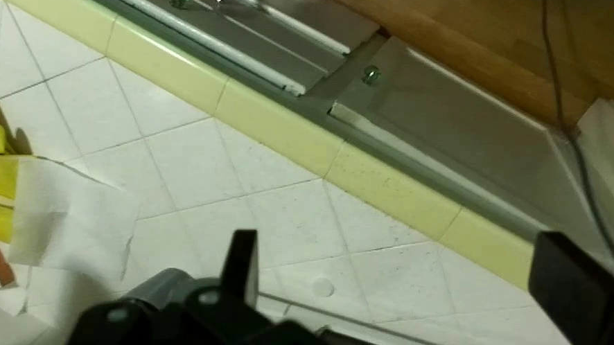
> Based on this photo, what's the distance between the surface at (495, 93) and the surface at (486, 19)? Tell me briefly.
About 19.8 centimetres, straight-line.
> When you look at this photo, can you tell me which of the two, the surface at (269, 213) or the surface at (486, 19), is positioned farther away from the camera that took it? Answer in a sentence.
The farther one is the surface at (486, 19).
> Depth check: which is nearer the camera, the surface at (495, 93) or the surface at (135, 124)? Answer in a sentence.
The surface at (135, 124) sits closer.
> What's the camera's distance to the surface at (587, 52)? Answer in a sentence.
It's about 131.6 centimetres away.
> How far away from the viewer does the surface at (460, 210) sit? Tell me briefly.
Somewhere near 59.1 centimetres.
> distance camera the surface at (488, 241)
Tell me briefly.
Depth: 59.5 centimetres.
